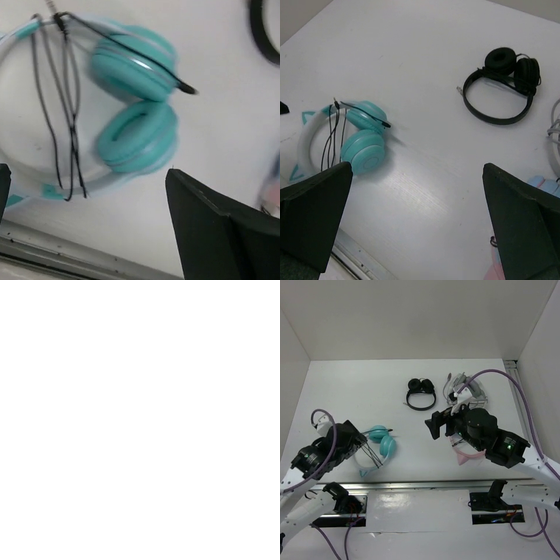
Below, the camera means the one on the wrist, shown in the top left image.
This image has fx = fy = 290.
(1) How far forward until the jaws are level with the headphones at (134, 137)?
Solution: Something like 0.089 meters.
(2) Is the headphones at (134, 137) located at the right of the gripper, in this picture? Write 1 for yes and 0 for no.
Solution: 1
